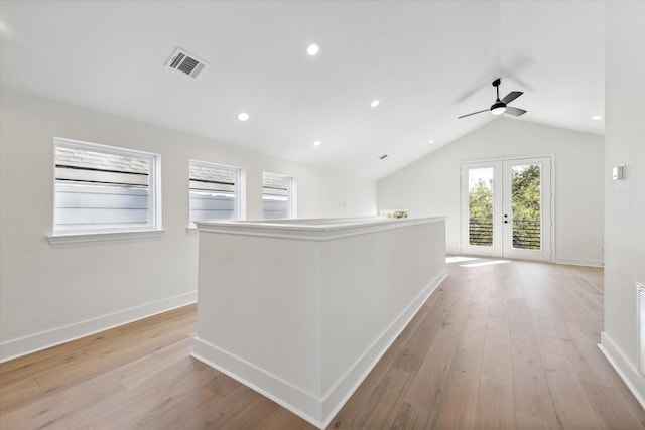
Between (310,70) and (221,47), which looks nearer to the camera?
(221,47)

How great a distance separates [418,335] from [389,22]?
2.90 metres

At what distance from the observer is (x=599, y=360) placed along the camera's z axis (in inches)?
77.2

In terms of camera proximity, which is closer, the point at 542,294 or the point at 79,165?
the point at 79,165

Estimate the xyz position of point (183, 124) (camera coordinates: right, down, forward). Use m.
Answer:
(-1.59, -1.04, 3.08)

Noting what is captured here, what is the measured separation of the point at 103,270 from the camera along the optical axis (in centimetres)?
259

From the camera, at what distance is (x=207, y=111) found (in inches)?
117

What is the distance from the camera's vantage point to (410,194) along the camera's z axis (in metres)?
7.36

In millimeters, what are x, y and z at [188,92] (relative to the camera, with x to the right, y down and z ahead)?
(-1314, -1210, 2643)

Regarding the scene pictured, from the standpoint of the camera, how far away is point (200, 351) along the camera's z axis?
2023 millimetres

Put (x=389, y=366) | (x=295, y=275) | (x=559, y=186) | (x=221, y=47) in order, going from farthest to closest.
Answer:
1. (x=559, y=186)
2. (x=221, y=47)
3. (x=389, y=366)
4. (x=295, y=275)

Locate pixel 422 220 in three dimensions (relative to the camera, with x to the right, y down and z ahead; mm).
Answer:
(1180, 59, 3158)

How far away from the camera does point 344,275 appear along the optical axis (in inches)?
62.6

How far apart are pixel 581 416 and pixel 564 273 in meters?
4.28

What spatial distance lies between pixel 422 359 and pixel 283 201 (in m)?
3.52

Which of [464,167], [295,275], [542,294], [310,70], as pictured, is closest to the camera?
[295,275]

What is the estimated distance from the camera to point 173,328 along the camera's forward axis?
2584 mm

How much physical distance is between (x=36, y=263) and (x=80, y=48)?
174cm

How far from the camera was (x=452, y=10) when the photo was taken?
2.61 meters

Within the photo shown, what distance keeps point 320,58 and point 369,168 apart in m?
4.12

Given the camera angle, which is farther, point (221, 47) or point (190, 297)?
point (190, 297)

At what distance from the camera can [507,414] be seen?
1.44 meters

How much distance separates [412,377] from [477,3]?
11.0 ft
